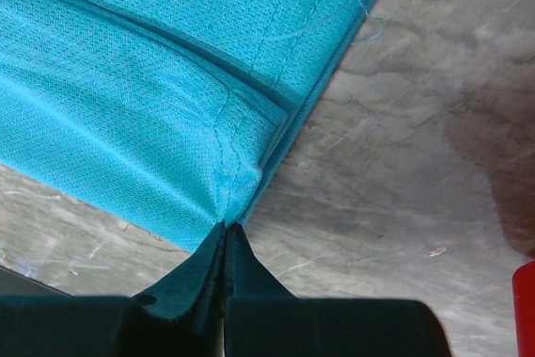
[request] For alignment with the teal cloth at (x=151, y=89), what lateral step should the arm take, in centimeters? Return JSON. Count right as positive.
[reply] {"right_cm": -2.2}
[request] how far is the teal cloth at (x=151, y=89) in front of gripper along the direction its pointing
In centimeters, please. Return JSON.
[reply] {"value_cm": 1.4}
